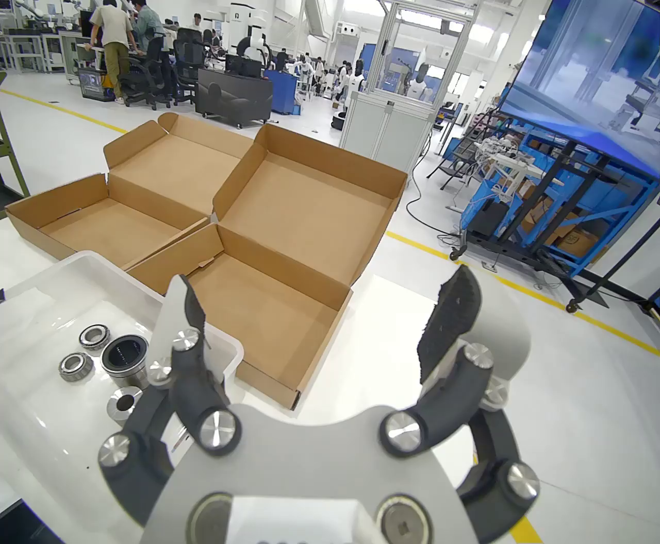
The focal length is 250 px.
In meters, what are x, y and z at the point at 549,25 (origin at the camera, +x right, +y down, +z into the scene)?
(1.382, -1.416, 1.256)

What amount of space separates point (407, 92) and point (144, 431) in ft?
9.645

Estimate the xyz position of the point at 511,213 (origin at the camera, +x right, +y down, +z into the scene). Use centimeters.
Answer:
(161.2, -40.0, 199.9)

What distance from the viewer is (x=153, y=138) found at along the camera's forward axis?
634 millimetres

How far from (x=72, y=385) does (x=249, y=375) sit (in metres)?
0.231

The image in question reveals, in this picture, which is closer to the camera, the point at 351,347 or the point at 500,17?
the point at 351,347

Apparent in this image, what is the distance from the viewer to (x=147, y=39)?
100.05 inches

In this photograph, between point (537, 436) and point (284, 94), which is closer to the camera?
point (537, 436)

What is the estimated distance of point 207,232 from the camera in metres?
0.485

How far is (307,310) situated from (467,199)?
3081mm

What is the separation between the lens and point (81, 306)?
372 millimetres

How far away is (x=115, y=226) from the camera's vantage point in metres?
0.520

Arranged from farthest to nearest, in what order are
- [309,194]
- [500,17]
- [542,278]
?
[500,17], [542,278], [309,194]

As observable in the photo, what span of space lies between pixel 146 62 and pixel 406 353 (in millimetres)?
3863

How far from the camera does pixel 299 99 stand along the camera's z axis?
163.75 inches

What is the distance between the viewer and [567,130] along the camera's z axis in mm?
1391

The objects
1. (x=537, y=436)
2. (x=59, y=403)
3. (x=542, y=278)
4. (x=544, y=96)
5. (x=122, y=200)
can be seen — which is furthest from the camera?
(x=542, y=278)

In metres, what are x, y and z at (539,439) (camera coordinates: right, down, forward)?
(0.879, 0.722, 0.890)

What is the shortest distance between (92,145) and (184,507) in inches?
108.31

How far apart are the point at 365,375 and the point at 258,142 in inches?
19.29

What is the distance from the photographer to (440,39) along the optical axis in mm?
1988

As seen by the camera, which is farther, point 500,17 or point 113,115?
point 500,17

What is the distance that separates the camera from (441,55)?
208.9cm
